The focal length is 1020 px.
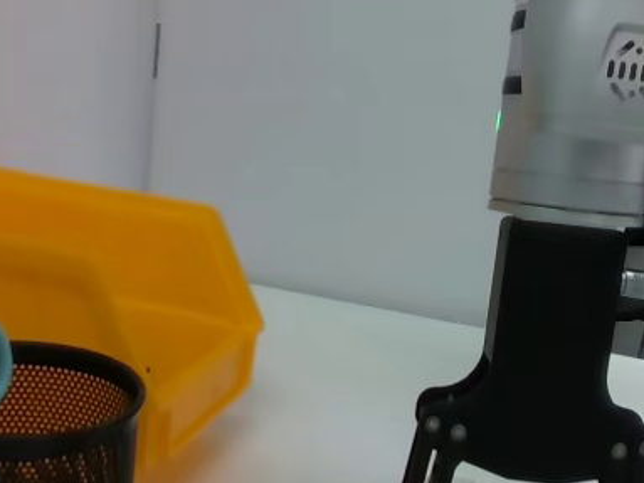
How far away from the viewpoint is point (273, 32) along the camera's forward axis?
0.834m

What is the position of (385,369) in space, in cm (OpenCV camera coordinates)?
(4.3, 8.7, 68.8)

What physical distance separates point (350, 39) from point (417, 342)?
0.246m

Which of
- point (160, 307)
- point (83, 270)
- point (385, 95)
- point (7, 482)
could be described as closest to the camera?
point (7, 482)

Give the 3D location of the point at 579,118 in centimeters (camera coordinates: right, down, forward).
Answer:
(7.5, -3.6, 30.3)

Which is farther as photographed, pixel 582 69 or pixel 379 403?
pixel 379 403

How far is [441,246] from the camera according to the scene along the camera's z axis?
0.820 meters

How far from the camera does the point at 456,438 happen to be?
341mm

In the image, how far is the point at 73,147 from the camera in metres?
0.766

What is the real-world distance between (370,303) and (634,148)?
1.780ft

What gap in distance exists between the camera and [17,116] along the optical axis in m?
0.689

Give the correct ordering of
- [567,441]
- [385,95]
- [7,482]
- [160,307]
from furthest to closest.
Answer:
[385,95]
[160,307]
[567,441]
[7,482]

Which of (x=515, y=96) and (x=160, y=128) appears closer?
(x=515, y=96)

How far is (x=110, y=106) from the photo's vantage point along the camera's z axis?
0.810m

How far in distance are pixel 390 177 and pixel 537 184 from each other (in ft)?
1.660

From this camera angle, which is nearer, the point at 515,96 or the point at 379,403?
the point at 515,96

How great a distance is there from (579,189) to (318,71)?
533 millimetres

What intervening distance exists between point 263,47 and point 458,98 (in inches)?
6.47

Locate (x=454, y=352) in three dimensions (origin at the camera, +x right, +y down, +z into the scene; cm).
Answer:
(9.7, 8.1, 74.3)

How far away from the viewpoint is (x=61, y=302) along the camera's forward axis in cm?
43.4

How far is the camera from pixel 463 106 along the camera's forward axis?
2.613ft

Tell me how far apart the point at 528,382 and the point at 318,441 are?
243 millimetres

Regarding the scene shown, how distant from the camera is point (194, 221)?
0.547 meters
